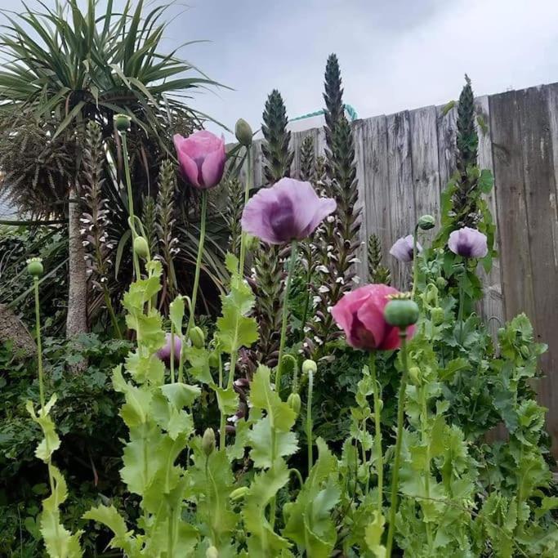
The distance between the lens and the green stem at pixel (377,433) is 1005mm.
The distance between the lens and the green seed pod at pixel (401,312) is 836mm.
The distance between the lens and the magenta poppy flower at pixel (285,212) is 1161mm.
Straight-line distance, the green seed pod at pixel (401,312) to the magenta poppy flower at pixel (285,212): 366mm.
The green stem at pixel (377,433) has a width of 6mm.
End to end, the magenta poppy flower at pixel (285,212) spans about 131mm.
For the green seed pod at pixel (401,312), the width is 33mm.
